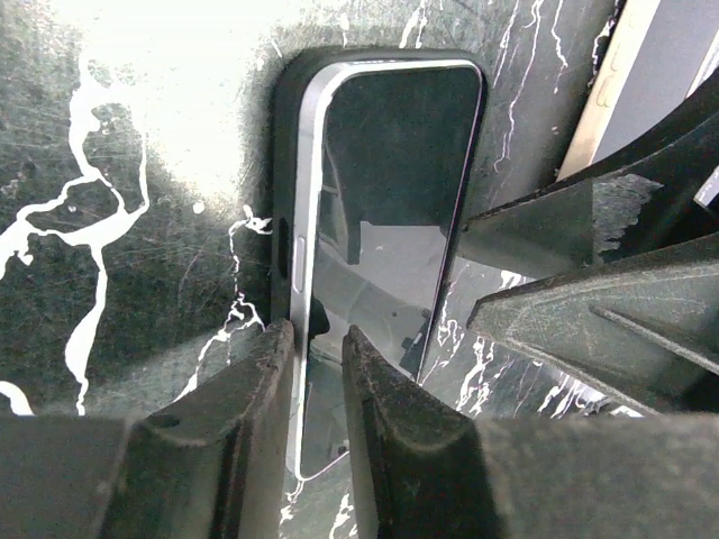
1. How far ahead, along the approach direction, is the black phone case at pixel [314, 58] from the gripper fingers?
The black phone case at pixel [314, 58]: 1.4in.
